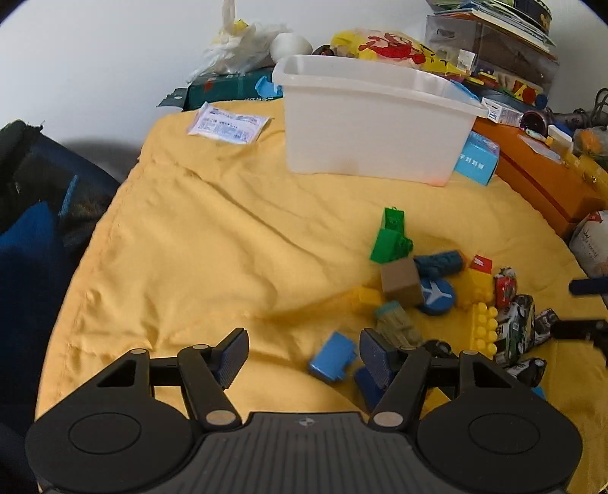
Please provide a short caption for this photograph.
Robot gripper facing scattered toys
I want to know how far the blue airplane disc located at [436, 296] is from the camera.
9.0 in
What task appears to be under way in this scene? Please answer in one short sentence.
A gripper appears to be positioned to pick up small toys, possibly to place them in a container.
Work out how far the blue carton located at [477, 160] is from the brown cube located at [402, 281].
13.2 in
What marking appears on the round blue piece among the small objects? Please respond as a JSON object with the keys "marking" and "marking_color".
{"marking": "airplane shape", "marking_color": "white"}
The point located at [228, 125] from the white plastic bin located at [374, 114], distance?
9.6 in
